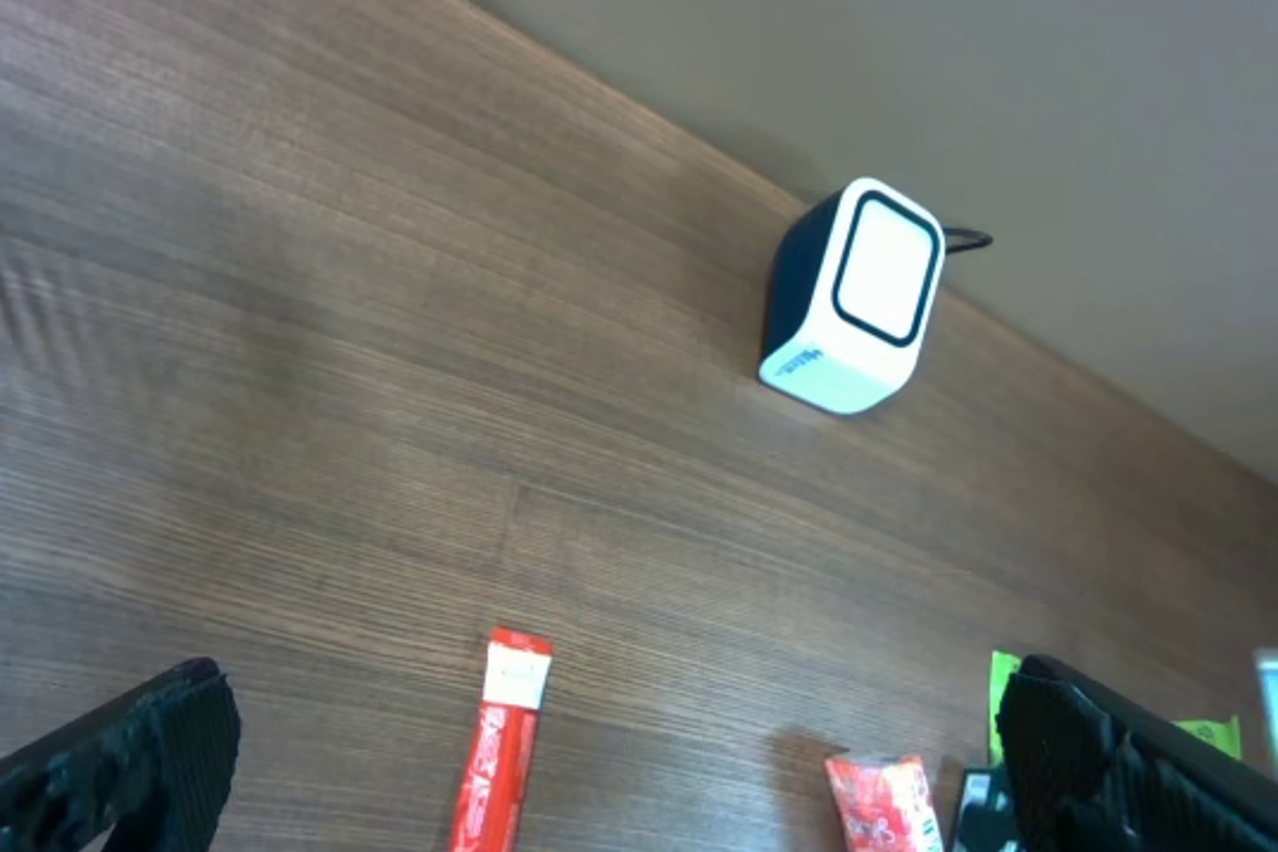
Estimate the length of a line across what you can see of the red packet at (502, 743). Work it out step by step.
Real size ≈ 2.8 cm
Opposite edges: (474, 738), (532, 750)
Size in pixels = sqrt((532 - 474)^2 + (750 - 738)^2) = 59 px
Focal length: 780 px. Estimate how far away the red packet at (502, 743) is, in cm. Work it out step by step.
Depth = focal length * real size / size in pixels = 780 * 2.8 / 59 = 37.0 cm
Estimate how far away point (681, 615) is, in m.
0.420
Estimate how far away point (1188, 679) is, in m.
0.645
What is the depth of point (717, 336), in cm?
49.1
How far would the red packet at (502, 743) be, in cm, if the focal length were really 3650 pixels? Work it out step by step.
Depth = focal length * real size / size in pixels = 3650 * 2.8 / 59 = 173.2 cm
